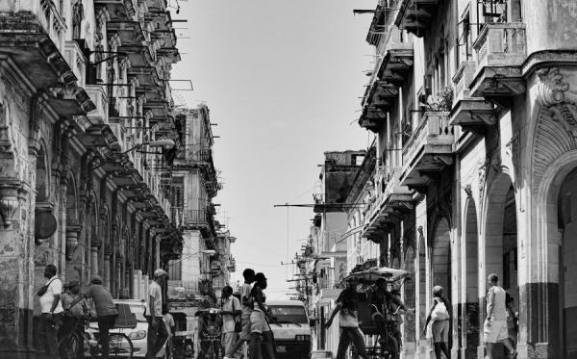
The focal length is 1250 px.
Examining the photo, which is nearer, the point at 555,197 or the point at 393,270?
the point at 555,197

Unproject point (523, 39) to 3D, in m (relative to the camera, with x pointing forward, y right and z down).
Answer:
(23.31, 4.39, -2.60)

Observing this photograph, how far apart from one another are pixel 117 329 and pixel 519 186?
9972mm

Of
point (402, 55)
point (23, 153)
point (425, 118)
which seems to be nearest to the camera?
point (23, 153)

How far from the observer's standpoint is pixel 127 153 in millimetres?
40406

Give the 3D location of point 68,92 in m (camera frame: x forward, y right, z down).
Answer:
(28.73, -5.06, -1.99)

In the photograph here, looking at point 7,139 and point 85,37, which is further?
point 85,37

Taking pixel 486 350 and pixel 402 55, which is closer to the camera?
pixel 486 350

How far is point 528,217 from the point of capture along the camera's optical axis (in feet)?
76.7

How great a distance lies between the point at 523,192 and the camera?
23812mm

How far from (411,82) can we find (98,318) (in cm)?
1968

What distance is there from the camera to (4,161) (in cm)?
2602

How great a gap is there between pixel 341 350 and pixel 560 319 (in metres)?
4.30

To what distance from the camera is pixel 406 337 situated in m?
41.0

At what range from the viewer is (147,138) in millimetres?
52156

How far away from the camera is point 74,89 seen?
1134 inches

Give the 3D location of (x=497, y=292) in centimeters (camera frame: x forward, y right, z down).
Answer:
(2241, 376, 202)

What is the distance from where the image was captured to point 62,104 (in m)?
29.4

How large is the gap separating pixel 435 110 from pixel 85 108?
913 centimetres

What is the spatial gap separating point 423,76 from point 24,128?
14.1 m

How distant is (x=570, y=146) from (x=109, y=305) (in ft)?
29.8

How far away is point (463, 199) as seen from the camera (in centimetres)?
3091

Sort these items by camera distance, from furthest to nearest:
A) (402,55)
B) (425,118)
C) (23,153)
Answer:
(402,55)
(425,118)
(23,153)
